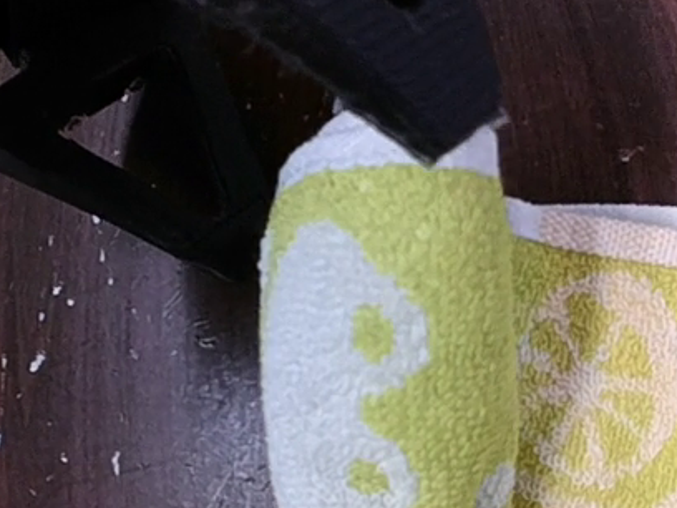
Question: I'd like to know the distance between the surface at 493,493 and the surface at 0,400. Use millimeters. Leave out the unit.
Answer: 150

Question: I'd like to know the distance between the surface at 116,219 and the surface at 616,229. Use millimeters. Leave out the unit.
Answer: 100

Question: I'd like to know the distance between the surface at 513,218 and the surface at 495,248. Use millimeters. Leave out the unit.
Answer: 30

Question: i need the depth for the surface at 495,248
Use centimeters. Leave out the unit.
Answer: 7.6

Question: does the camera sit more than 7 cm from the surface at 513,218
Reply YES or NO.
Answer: YES.

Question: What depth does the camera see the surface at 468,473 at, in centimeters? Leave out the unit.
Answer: 7.2

